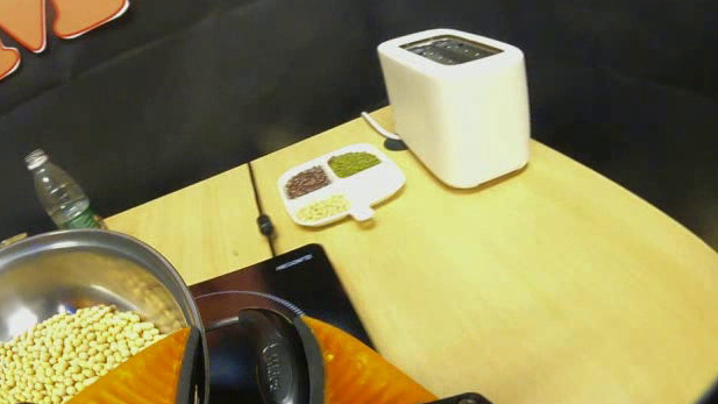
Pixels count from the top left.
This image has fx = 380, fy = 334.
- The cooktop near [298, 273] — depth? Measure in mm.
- 321 mm
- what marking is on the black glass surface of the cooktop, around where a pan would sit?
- a thin, light curved line
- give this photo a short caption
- robot gripper at a table with beans and a toaster
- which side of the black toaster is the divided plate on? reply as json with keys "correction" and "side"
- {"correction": "the toaster is white, not black", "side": "left"}
